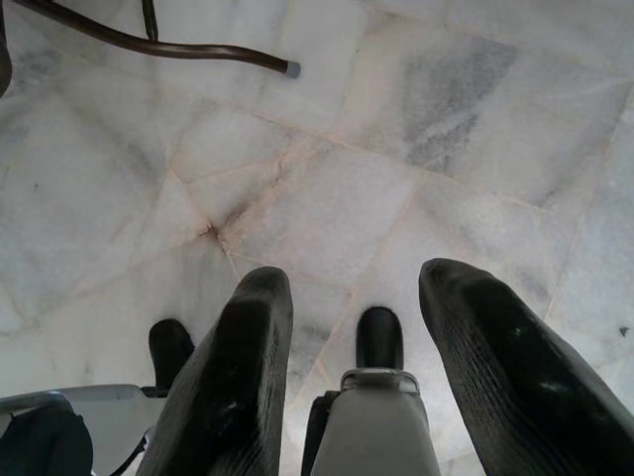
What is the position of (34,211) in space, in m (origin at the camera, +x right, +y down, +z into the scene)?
(-0.533, -0.049, 0.749)

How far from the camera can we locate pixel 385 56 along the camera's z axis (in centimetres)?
70.0

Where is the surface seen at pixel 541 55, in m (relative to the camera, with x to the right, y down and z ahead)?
(0.372, -0.305, 0.669)

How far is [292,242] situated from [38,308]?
480mm

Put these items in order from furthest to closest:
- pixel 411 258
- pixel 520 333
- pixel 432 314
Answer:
pixel 411 258 → pixel 432 314 → pixel 520 333

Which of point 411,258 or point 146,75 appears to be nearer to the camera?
point 411,258

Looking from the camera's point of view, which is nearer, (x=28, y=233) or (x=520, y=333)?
(x=520, y=333)

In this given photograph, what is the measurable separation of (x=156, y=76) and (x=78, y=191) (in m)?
0.26

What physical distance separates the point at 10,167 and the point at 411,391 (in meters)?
0.85

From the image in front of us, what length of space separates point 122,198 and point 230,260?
0.24 meters

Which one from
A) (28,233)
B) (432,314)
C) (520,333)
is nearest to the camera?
(520,333)

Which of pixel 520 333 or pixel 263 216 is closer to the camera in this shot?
pixel 520 333

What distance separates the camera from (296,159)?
0.70 metres

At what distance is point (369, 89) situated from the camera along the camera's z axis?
0.70m

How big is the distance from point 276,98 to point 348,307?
1.266ft

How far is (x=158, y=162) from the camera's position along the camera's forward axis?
728 millimetres

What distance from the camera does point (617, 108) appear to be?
64.5 centimetres

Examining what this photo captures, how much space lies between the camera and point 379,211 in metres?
0.67

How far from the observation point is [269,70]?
0.72 metres

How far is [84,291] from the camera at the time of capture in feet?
2.35

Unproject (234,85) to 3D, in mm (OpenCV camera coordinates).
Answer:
(-153, -275, 728)

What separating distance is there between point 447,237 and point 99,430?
0.53 m

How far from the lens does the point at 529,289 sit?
2.062 feet
